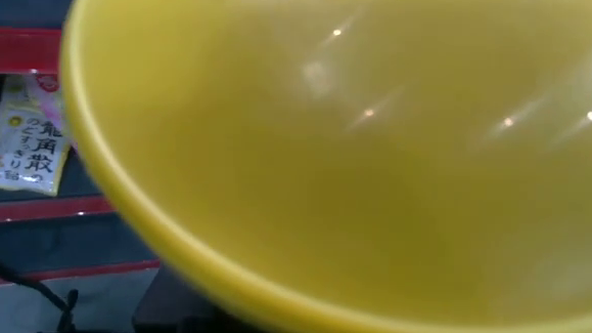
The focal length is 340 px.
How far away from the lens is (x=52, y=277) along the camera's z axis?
0.946m

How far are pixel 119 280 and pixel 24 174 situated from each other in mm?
575

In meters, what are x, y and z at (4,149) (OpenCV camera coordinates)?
(-0.548, -0.033, 0.611)

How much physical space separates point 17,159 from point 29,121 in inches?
3.20

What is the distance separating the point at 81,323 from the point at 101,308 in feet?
0.215

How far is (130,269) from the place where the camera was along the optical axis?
1.006 meters

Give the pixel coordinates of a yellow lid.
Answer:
(373,140)

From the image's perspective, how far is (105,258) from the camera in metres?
0.958

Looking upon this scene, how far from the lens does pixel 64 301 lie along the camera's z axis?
3.273 feet

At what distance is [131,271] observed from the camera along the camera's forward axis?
3.349 ft

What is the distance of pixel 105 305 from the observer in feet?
3.384

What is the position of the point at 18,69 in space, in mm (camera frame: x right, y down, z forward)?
(-259, -91, 305)

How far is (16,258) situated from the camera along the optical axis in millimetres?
913

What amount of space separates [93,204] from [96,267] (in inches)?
16.55

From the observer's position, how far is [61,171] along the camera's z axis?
633mm

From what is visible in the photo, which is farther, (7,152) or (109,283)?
(109,283)
